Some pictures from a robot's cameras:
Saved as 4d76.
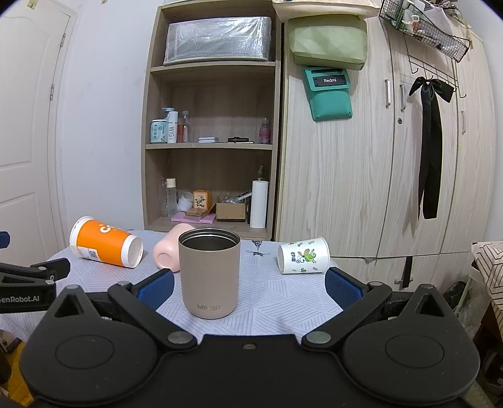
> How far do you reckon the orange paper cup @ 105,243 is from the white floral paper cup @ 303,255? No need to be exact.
14 inches
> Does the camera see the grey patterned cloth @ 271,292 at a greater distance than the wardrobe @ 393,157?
No
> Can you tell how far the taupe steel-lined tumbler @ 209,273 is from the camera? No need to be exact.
10 inches
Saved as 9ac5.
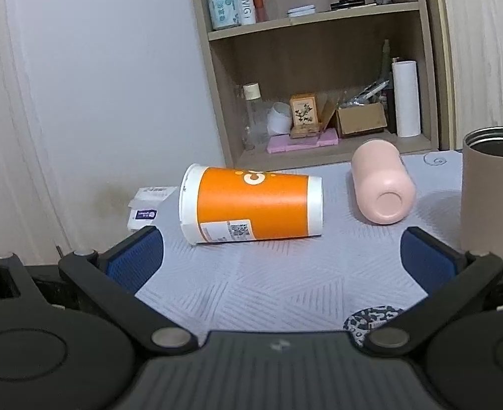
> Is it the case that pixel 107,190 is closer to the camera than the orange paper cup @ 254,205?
No
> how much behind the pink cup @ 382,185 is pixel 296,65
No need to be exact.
25 inches
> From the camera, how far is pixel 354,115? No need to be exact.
34 inches
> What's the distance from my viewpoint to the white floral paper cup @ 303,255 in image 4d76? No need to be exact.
15 inches
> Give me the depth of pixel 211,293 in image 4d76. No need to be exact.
10 inches
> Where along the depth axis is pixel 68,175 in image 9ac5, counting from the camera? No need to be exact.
53 inches
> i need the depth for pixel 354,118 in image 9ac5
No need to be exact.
34 inches
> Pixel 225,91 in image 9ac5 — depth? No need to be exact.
33 inches
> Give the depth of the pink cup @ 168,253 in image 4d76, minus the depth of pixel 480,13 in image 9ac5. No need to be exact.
-8 inches
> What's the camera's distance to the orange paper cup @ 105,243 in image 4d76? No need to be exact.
14 inches
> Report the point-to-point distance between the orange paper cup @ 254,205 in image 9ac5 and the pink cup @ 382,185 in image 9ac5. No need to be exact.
5 inches
